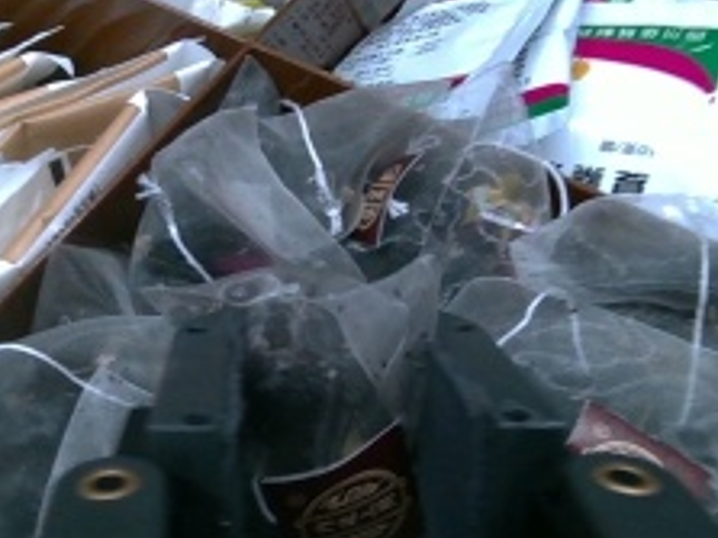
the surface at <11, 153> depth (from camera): 0.128 m
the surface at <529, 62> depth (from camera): 0.173 m
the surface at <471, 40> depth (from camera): 0.181 m
